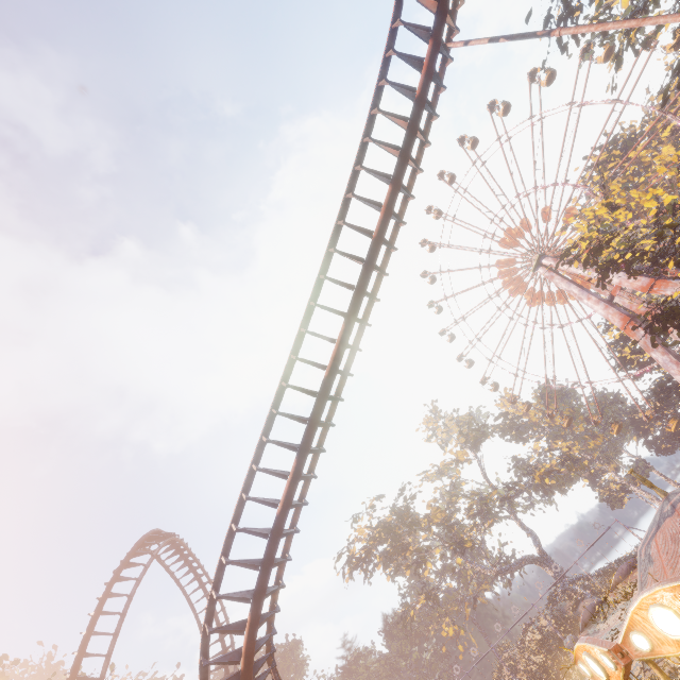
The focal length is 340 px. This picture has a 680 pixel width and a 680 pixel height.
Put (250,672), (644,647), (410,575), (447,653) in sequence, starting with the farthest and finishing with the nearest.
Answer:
1. (410,575)
2. (447,653)
3. (250,672)
4. (644,647)

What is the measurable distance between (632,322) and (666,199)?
714 inches

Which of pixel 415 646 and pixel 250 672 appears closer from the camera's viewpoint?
pixel 250 672

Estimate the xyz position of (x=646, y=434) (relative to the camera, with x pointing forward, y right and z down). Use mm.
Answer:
(59094, 53277, 16343)

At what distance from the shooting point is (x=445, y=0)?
33.0 feet

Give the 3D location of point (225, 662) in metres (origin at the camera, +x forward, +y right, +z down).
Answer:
(9.97, -3.35, 9.45)

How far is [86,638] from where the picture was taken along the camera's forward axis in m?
18.5

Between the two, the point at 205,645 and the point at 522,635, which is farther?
the point at 522,635

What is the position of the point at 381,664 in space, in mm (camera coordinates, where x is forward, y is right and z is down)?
(64812, 8000, 61876)

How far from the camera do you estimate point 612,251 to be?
79.7 ft

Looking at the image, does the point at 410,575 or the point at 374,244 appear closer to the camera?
the point at 374,244

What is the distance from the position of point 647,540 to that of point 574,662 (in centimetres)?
287

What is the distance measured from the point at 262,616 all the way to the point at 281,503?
146 inches

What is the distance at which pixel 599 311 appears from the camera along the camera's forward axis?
36.7 meters

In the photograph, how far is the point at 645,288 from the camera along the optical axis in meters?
32.6

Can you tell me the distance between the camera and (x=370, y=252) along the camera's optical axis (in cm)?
1055

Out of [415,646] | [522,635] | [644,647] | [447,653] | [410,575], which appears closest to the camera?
[644,647]

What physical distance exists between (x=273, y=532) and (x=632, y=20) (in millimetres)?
15680

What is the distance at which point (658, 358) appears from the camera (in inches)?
1289

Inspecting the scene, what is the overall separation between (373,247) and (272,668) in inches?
562

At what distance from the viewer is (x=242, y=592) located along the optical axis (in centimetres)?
1031

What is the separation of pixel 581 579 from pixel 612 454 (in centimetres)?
3212

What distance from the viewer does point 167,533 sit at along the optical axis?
2506cm
